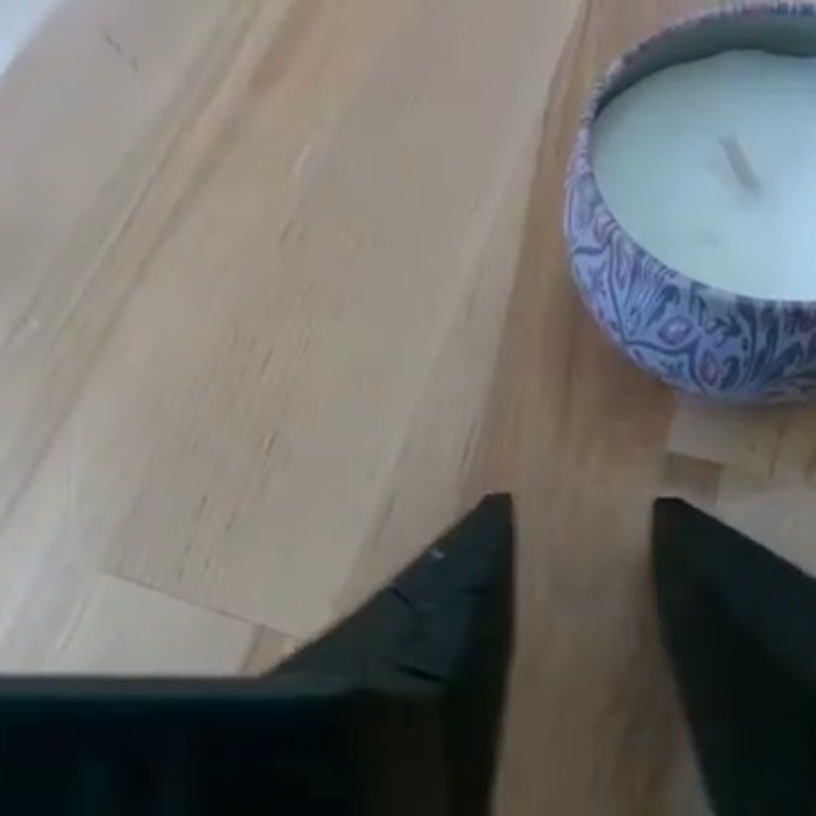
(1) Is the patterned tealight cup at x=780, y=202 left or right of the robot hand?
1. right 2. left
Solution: 1
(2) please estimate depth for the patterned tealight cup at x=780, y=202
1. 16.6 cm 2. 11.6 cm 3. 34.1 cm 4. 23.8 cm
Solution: 2
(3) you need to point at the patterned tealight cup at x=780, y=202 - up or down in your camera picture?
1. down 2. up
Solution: 2
